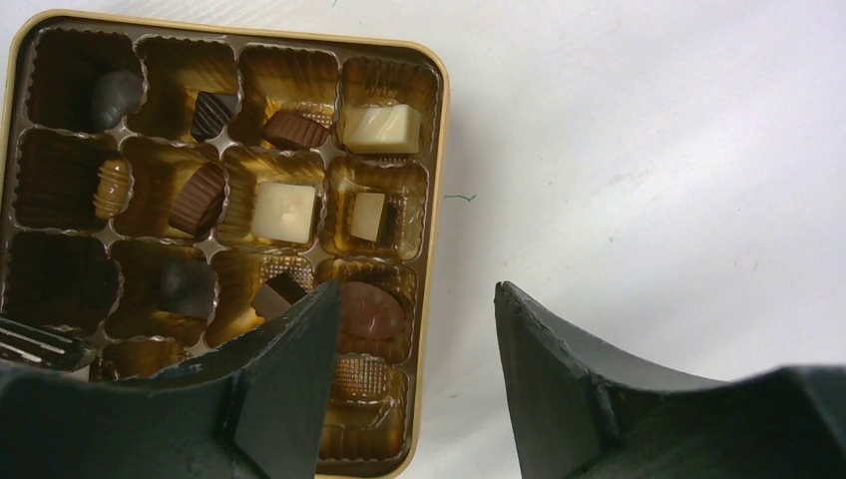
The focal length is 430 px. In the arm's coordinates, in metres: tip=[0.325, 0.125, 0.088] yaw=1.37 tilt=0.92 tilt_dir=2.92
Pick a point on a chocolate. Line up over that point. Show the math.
Chocolate: at (371, 309)
Where the gripper would land: (415, 284)
Gap right in the picture ≈ -0.021 m
Gap up in the picture ≈ -0.014 m
Picture right, in the arm's axes = (cos(yaw), sin(yaw)) = (cos(1.37), sin(1.37)) = (0.199, 0.980)
Picture up, in the arm's axes = (-sin(yaw), cos(yaw)) = (-0.980, 0.199)
Move = gap right × picture right + gap up × picture up = -0.021 × (0.199, 0.980) + (-0.014) × (-0.980, 0.199) = (0.010, -0.023) m
Target = tip + move = (0.325, 0.125) + (0.010, -0.023) = (0.335, 0.102) m
Distance to move = √(0.010² + (-0.023)²) = 0.025 m
Lined up to begin with (within 0.02 m)? 0.025 ≥ 0.02, so no
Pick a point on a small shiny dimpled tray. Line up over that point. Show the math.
Small shiny dimpled tray: at (224, 162)
Where the gripper would land: (415, 284)
Gap right in the picture ≈ -0.077 m
Gap up in the picture ≈ 0.050 m
Picture right, in the arm's axes = (cos(yaw), sin(yaw)) = (cos(1.37), sin(1.37)) = (0.199, 0.980)
Picture up, in the arm's axes = (-sin(yaw), cos(yaw)) = (-0.980, 0.199)
Move = gap right × picture right + gap up × picture up = -0.077 × (0.199, 0.980) + 0.050 × (-0.980, 0.199) = (-0.064, -0.066) m
Target = tip + move = (0.325, 0.125) + (-0.064, -0.066) = (0.261, 0.059) m
Distance to move = √((-0.064)² + (-0.066)²) = 0.092 m
Lined up to begin with (within 0.02 m)? 0.092 ≥ 0.02, so no
